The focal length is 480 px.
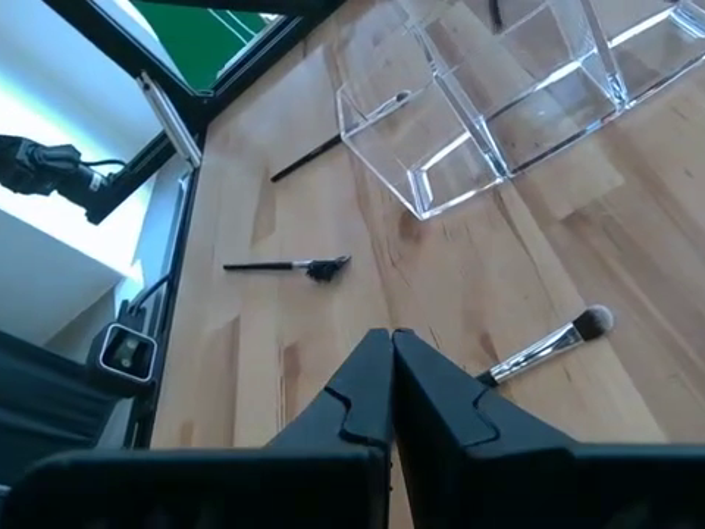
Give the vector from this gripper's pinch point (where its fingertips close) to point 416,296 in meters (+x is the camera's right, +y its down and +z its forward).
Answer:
(0.026, -0.001, 0.160)

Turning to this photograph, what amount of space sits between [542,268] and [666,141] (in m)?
0.08

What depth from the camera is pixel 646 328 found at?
0.18 metres

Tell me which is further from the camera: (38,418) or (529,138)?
(38,418)

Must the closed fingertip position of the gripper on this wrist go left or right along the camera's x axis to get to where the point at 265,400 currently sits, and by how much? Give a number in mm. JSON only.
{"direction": "left", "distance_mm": 66}

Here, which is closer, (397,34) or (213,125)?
(397,34)

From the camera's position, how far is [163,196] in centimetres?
64.5

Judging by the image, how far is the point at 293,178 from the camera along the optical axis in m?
0.44

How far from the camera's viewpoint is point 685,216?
198mm

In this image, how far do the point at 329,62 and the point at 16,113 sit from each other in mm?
2359

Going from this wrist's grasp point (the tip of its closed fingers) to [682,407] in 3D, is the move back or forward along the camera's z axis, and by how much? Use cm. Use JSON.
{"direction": "forward", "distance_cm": 5.5}

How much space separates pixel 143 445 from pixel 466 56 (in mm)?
386

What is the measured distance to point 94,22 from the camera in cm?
58.5

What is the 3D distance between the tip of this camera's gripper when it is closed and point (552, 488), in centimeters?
7.0

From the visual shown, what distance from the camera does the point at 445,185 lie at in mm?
301

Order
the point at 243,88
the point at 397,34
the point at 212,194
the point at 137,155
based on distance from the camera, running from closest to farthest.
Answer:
the point at 397,34 < the point at 212,194 < the point at 243,88 < the point at 137,155

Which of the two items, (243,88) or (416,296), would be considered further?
(243,88)

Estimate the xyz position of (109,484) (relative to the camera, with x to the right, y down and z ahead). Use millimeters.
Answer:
(-18, 16, 34)

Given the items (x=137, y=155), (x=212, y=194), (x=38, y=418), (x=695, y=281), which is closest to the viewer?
(x=695, y=281)

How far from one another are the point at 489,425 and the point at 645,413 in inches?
5.55

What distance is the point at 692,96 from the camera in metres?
0.22

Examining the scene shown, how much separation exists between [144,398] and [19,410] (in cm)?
106.5

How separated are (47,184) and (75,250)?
1787 mm

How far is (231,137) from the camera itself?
601 millimetres

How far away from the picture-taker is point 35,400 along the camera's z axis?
1.22 metres

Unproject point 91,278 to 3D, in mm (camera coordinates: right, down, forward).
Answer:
(-1282, 68, 2324)

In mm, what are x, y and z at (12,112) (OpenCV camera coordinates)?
(-1601, -715, 2214)
